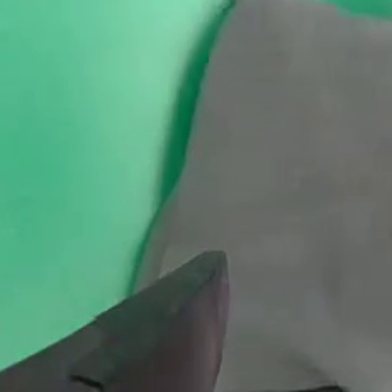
Measured from the camera, the spot at (136, 336) is three inches away.
Of the green garment seen at (352, 160) and the spot at (217, 302), the more distant from the viewpoint is the green garment seen at (352, 160).
Of the spot at (153, 333) and the spot at (377, 9), the shallower in depth is the spot at (153, 333).
The photo places the spot at (226, 175) at a depth of eleven inches.
Looking through the camera, the spot at (277, 174) is about ten inches away.
